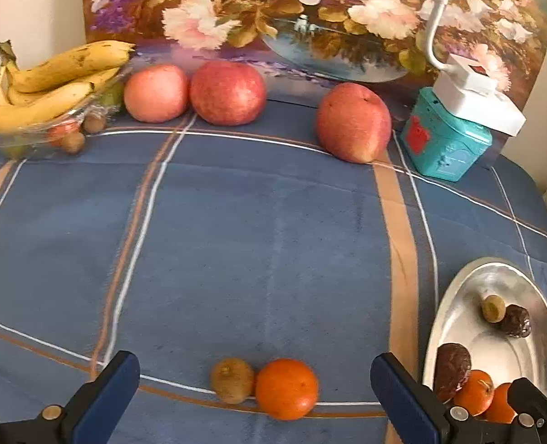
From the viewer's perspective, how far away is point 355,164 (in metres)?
0.264

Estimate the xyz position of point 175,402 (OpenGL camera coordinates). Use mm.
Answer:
(-58, -106, -133)

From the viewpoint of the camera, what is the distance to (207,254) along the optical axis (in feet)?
0.622

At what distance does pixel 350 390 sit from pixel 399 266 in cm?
10.2

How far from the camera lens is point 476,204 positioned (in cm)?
27.6

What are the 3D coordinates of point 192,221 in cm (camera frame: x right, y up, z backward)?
(-6.0, 0.1, -20.3)

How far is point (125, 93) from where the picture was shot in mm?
242

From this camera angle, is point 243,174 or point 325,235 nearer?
point 325,235

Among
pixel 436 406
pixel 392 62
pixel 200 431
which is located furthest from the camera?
pixel 392 62

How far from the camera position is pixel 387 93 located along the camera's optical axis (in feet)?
0.969

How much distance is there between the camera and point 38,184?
0.686 feet

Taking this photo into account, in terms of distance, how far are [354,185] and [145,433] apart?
0.827 feet

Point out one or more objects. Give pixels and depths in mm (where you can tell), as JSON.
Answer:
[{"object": "flower painting", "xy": [293, 6]}, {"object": "small brown kiwi", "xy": [231, 379], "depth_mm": 130}, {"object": "blue checked desk", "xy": [248, 233], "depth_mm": 202}]

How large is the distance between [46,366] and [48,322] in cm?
3.3

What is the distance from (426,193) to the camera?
0.261 m

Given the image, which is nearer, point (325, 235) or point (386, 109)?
point (325, 235)

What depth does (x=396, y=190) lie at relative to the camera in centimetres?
25.2

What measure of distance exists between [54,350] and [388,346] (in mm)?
238
